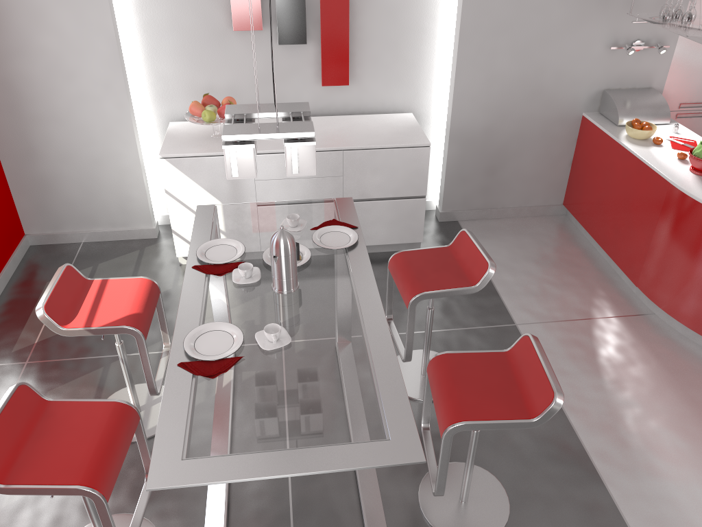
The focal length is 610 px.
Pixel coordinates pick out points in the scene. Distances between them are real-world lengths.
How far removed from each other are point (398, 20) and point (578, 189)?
1.92 m

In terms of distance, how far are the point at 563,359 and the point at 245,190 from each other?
232cm

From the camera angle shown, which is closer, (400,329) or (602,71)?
(400,329)

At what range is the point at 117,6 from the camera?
4.05 m

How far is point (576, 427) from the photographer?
10.4ft

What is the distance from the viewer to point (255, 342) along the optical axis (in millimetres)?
2219

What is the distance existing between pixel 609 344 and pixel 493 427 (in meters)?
1.83

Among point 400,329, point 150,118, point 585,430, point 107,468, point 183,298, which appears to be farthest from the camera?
point 150,118

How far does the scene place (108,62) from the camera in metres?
4.03

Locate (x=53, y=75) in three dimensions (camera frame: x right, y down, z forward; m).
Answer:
(-1.98, -1.25, 4.03)

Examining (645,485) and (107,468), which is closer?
(107,468)

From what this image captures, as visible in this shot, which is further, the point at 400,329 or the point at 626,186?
the point at 626,186

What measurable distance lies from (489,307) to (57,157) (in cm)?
321

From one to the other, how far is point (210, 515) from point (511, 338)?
2.05 meters

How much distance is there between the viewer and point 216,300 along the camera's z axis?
2427mm

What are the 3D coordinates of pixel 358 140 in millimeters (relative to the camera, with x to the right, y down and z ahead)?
(49, -842, 4161)

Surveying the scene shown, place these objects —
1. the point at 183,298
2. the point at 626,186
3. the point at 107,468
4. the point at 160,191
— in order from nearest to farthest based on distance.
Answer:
the point at 107,468
the point at 183,298
the point at 626,186
the point at 160,191

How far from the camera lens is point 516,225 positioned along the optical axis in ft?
16.3

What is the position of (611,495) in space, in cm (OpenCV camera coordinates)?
(122, 108, 284)

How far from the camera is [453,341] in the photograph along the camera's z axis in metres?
3.76

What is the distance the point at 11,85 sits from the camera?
13.2ft

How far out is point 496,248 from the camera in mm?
4675

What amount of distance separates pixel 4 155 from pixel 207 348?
3.04 metres
